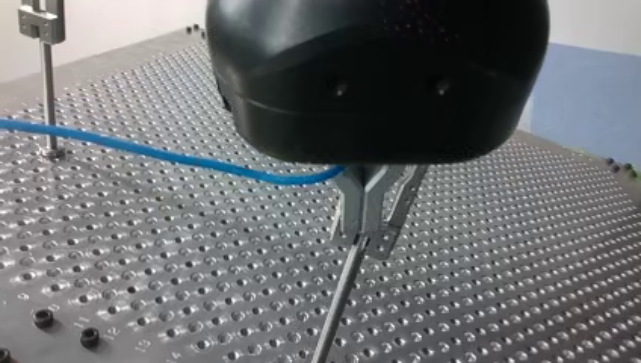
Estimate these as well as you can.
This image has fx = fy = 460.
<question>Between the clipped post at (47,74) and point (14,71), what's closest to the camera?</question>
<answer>the clipped post at (47,74)</answer>
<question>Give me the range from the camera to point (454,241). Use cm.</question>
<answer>approximately 45.5 cm</answer>
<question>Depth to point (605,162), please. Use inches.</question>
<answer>approximately 30.8 in</answer>
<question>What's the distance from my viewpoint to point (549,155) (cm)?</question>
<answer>approximately 74.0 cm</answer>
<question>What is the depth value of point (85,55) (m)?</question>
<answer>approximately 1.452 m</answer>
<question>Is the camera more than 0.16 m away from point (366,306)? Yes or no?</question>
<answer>yes</answer>
